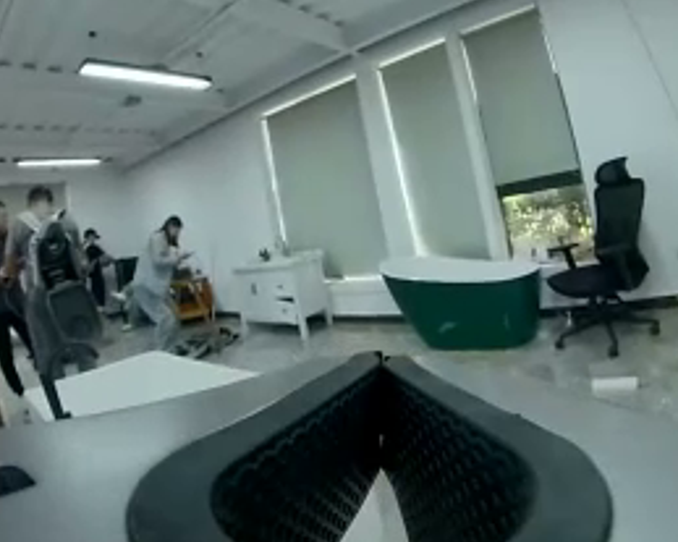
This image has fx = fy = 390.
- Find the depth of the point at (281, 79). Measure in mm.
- Around 3851 millimeters
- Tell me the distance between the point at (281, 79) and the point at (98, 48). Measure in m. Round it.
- Around 1.84 meters
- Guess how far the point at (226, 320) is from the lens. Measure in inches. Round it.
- Around 206 inches
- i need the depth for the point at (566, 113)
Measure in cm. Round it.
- Around 251 centimeters
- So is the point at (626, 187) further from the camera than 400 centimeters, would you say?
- No
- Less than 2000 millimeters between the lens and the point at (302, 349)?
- No
